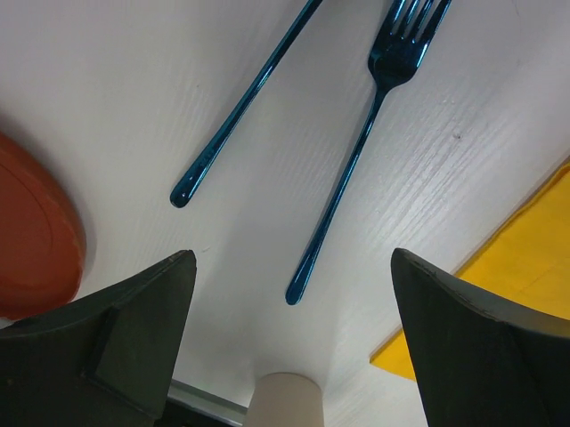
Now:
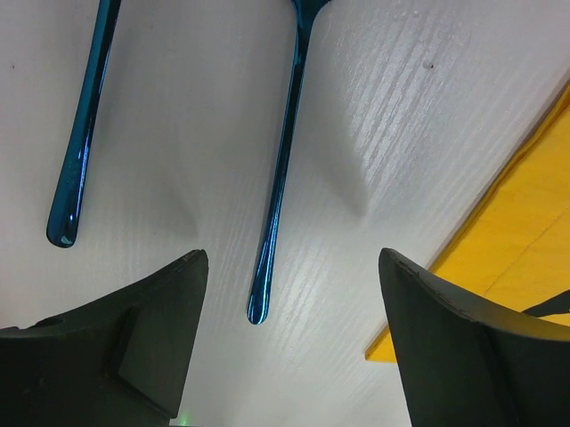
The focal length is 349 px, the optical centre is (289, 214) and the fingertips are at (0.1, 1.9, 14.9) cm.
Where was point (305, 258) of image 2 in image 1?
[342, 259]
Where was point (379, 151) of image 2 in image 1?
[413, 188]
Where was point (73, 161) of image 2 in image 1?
[211, 147]
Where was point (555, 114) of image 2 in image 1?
[548, 186]
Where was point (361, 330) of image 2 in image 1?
[370, 334]
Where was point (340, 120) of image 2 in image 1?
[389, 160]
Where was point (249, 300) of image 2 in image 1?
[291, 284]
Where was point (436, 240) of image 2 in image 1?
[448, 266]
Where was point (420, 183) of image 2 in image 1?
[440, 217]
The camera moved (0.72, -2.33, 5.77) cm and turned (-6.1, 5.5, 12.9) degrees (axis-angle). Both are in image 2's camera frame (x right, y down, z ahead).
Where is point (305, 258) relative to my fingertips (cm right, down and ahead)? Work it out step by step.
In image 1: (342, 259)
Lens distortion: small
Corrected for the turn = (342, 259) rotated by (6.1, -5.5, -12.9) degrees = (313, 213)
Disparity in y = 213 - 258 = -45 px
Pixels from centre = 213 - 214 = -1 px
Depth = (focal length * move down - pixels from centre * move ahead) / disparity = (349 * (-2.33) - (-1) * 5.77) / (-45) = (-813.17 - (-5.77)) / (-45) = -807.4 / (-45) = 17.9 cm
Right of the camera = (x - centre x) * depth / focal length = (305 - 289) * 17.9 / 349 = 0.8 cm
Down from the camera = (y - centre y) * depth / focal length = (258 - 214) * 17.9 / 349 = 2.3 cm
Offset = (right, down, depth) - fingertips = (0.8, 2.3, 17.9) - (0.1, 1.9, 14.9) = (0.7, 0.4, 3.0) cm
Would closing now pinch that exact spot? no
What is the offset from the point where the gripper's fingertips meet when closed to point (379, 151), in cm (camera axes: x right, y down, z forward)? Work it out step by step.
In image 1: (413, 188)
Lens distortion: small
Corrected for the turn = (413, 188) rotated by (6.1, -5.5, -12.9) degrees = (366, 129)
Disparity in y = 129 - 151 = -22 px
Pixels from centre = 129 - 214 = -85 px
Depth = (focal length * move down - pixels from centre * move ahead) / disparity = (349 * (-2.33) - (-85) * 5.77) / (-22) = (-813.17 - (-490.45)) / (-22) = -322.72 / (-22) = 14.7 cm
Right of the camera = (x - centre x) * depth / focal length = (379 - 289) * 14.7 / 349 = 3.8 cm
Down from the camera = (y - centre y) * depth / focal length = (151 - 214) * 14.7 / 349 = -2.7 cm
Offset = (right, down, depth) - fingertips = (3.8, -2.7, 14.7) - (0.1, 1.9, 14.9) = (3.7, -4.6, -0.2) cm
Would closing now pinch that exact spot? no
